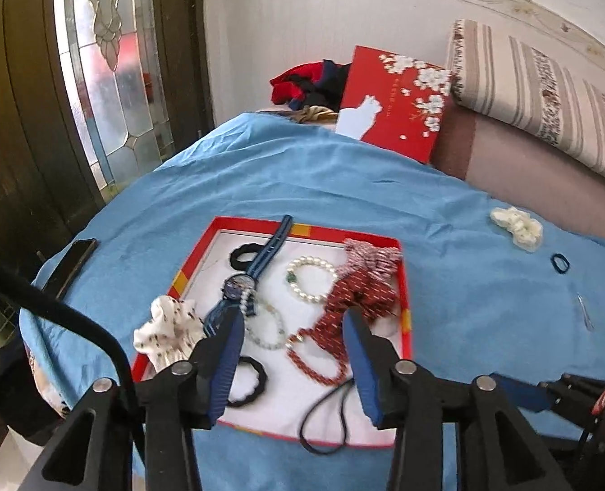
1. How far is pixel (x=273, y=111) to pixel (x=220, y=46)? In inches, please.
around 22.1 inches
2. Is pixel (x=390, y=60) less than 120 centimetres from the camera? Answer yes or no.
yes
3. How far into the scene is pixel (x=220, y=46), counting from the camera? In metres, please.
around 0.876 metres
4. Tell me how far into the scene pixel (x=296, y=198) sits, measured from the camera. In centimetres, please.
around 47.7 centimetres
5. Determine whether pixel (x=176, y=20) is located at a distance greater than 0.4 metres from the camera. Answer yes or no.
yes
